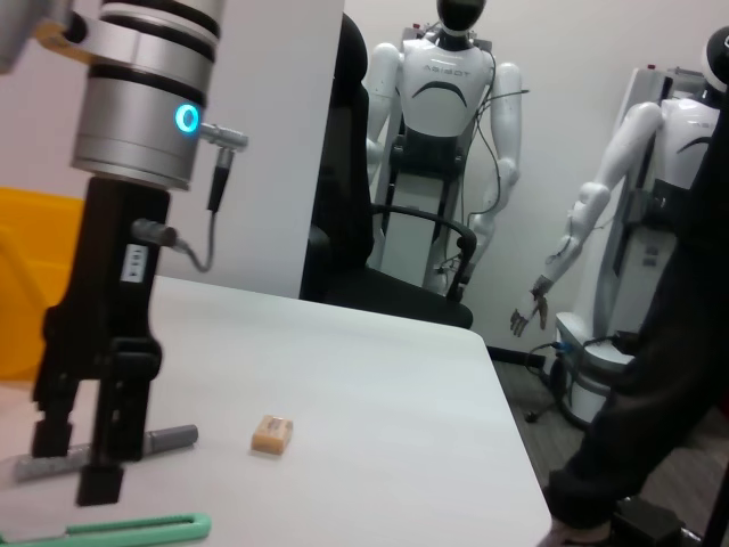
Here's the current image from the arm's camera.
Q: Tell me whether the point at (x=104, y=414) is closer to the camera than the point at (x=194, y=405). Yes or no?
A: yes
Q: How far into the scene is the point at (x=515, y=247), counting from the camera? Use a full sentence.
A: The distance from the camera to the point at (x=515, y=247) comes out to 113.3 inches.
Q: Which is the far one, the point at (x=185, y=377) or the point at (x=333, y=117)? Use a full sentence.
A: Out of the point at (x=185, y=377) and the point at (x=333, y=117), the one further from the camera is the point at (x=333, y=117).
Q: Check: the point at (x=179, y=152) nearer than 30 inches to camera? Yes or no?
A: yes
Q: How far away does the point at (x=195, y=370) sit from the point where this was shot? Use a full sentence.
A: The point at (x=195, y=370) has a depth from the camera of 23.2 inches.
Q: dist the point at (x=185, y=377) to the point at (x=179, y=152)? Use a full sentence.
A: As the crow flies, the point at (x=185, y=377) to the point at (x=179, y=152) is 11.6 inches.
Q: how far between the point at (x=194, y=405) and the point at (x=104, y=414)
Use a full sentence.
A: The point at (x=194, y=405) and the point at (x=104, y=414) are 9.2 inches apart.
